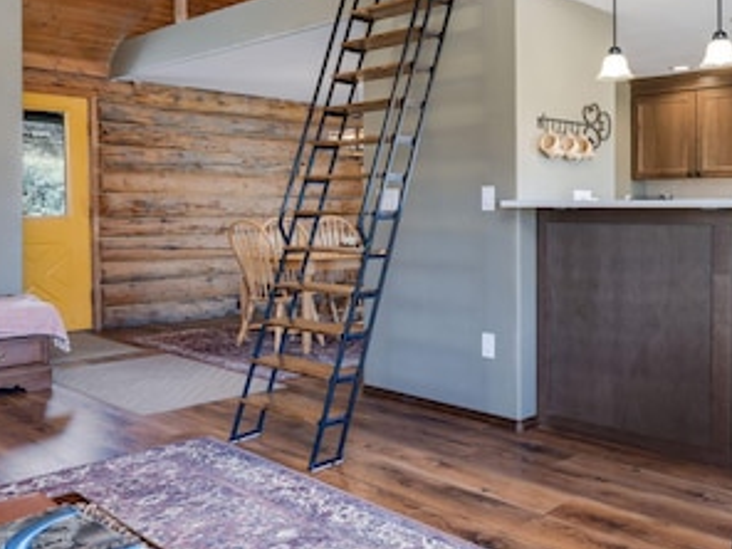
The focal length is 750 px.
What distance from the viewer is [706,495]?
2.74 metres

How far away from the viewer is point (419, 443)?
355 centimetres

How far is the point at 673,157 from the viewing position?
605 centimetres

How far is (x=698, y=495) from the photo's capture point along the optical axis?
2748 millimetres

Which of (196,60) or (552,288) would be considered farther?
(196,60)

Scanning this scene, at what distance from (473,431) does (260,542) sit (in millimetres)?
1439

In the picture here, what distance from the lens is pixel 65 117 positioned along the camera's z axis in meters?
7.21

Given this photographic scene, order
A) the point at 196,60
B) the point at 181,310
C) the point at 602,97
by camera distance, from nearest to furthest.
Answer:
the point at 602,97
the point at 196,60
the point at 181,310

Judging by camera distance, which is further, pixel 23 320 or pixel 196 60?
pixel 196 60

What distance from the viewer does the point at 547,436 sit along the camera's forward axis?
358 centimetres

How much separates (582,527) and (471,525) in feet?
1.25

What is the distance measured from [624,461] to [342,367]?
132 cm

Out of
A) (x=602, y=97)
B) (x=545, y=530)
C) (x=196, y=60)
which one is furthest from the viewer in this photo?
(x=196, y=60)

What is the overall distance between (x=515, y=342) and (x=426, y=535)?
138 centimetres

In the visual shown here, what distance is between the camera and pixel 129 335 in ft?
23.2

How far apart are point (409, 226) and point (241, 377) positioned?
5.31ft

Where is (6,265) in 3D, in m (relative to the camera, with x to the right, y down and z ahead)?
(-2.24, -0.08, 5.20)

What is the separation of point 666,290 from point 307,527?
1801mm

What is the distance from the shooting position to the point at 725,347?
300cm

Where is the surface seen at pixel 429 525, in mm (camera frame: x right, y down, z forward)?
(235, 854, 2619)

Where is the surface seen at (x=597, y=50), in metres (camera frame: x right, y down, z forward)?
(1.35, -1.30, 4.11)

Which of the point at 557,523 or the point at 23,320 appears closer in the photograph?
the point at 557,523

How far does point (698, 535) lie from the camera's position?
2.41 metres
